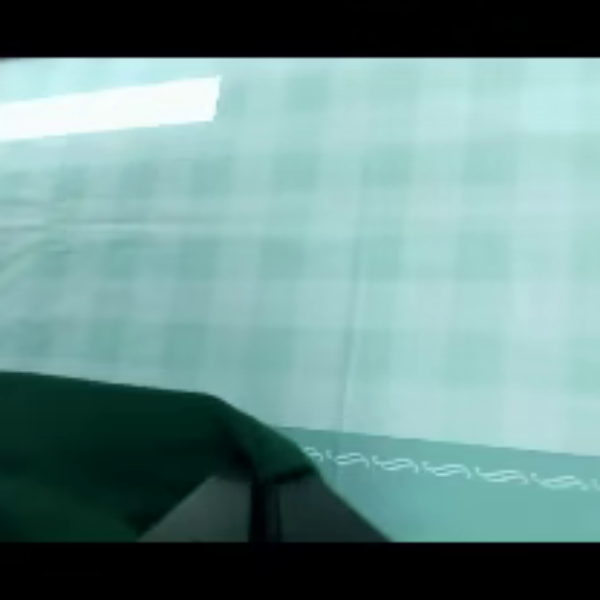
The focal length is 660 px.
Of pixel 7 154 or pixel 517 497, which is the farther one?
pixel 7 154

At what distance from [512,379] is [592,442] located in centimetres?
6.3

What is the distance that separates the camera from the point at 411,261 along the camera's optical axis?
509mm

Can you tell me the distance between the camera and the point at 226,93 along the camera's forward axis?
24.16 inches

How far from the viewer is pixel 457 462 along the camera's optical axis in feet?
1.487

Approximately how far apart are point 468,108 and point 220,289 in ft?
0.796

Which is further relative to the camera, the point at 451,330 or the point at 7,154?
the point at 7,154

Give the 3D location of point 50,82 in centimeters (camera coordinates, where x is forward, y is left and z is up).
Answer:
(69.4, 26.3, 22.9)

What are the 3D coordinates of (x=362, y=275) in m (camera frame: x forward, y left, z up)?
(0.518, -0.048, 0.019)

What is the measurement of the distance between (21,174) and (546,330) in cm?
51.7

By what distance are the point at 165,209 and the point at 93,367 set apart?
0.156 meters

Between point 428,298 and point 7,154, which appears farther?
point 7,154

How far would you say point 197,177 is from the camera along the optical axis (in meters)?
0.595

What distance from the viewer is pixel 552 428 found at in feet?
1.454

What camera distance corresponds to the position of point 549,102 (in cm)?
51.7

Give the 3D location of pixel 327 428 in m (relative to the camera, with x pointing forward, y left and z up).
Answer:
(0.489, -0.020, -0.095)

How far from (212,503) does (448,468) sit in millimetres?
339

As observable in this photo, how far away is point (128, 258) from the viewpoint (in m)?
0.591

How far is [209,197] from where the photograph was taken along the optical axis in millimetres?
584

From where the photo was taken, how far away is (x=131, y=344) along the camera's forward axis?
1.847 ft

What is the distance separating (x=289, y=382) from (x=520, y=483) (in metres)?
0.177
